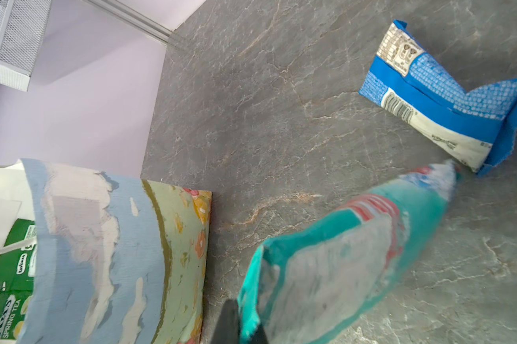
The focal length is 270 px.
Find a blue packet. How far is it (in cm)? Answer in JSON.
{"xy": [469, 121], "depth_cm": 16.5}
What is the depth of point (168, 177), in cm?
58.1
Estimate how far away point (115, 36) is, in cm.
75.0
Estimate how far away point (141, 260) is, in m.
0.249
